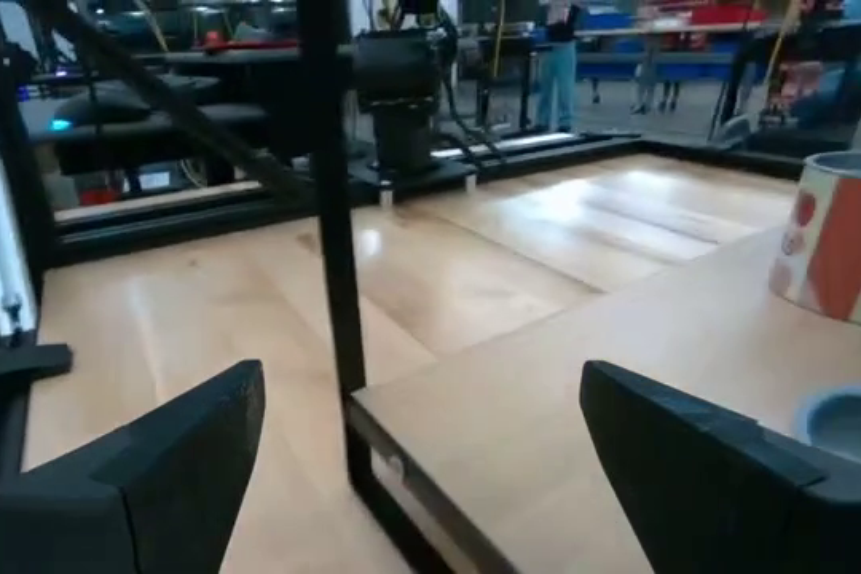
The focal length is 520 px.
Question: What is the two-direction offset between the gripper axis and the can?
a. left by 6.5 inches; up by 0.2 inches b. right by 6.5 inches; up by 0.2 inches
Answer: b

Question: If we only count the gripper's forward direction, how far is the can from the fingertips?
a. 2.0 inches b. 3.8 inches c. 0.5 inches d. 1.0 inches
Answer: b

